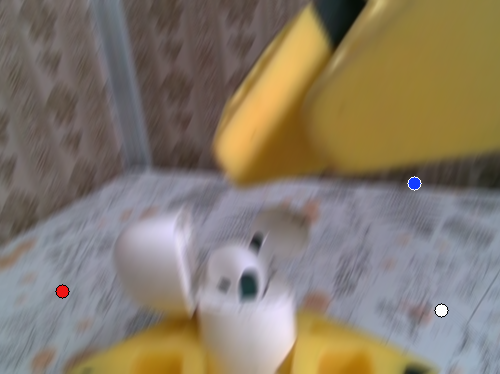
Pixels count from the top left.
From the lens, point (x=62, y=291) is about 39.7 centimeters away.
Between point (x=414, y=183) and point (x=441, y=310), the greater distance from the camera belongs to point (x=414, y=183).
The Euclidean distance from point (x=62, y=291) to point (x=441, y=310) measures 39.4 centimeters.
